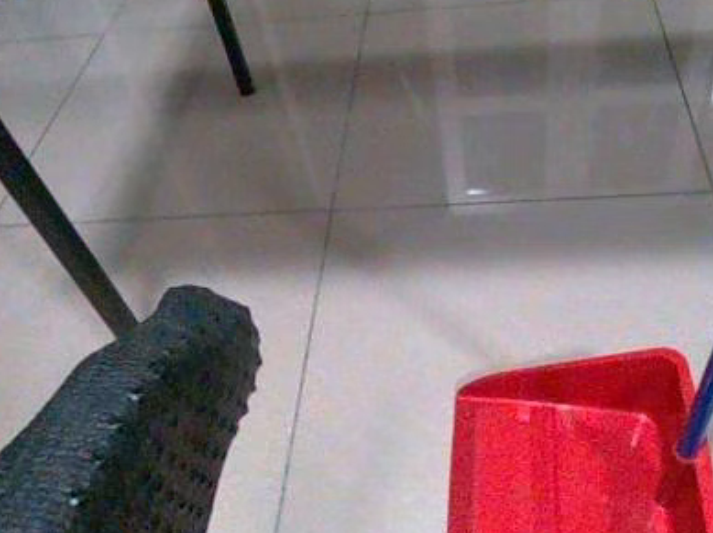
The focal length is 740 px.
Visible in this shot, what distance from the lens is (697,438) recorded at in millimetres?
643

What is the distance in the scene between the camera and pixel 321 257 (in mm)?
1070

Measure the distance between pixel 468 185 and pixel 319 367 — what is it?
1.177 feet

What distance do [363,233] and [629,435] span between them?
18.41 inches

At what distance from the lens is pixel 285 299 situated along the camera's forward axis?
103.5 centimetres

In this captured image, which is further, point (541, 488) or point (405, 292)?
point (405, 292)

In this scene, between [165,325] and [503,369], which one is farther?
[503,369]

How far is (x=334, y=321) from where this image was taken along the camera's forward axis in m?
0.99

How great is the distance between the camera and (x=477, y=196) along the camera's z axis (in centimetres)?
108.4

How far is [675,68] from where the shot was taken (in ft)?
3.84

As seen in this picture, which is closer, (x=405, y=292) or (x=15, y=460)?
(x=15, y=460)

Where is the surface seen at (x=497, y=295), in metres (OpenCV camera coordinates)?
(0.187, 0.039, 0.969)

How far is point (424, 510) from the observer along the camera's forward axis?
0.81 metres

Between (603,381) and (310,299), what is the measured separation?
16.14 inches

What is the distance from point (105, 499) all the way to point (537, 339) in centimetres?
88.8

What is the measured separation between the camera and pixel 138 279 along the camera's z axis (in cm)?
111.0

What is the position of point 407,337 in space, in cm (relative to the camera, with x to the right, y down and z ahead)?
(6.7, 9.2, 95.5)

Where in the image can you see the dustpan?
[580,477]
